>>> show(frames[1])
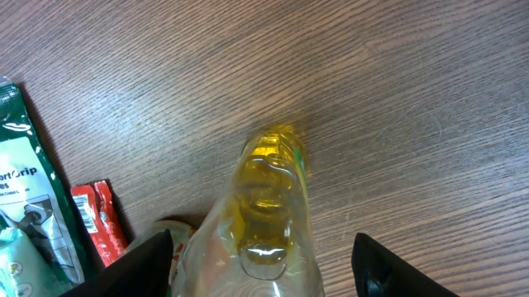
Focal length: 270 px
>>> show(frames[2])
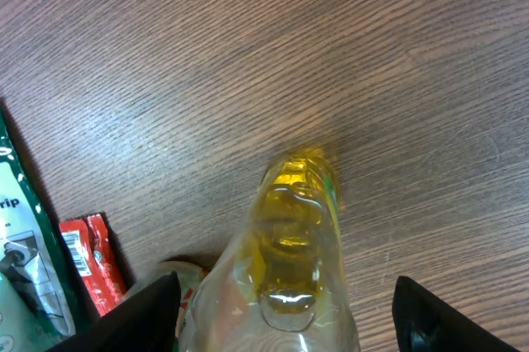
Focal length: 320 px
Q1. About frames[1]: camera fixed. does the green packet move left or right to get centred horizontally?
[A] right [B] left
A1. [A]

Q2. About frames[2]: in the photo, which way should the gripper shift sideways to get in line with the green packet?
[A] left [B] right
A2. [A]

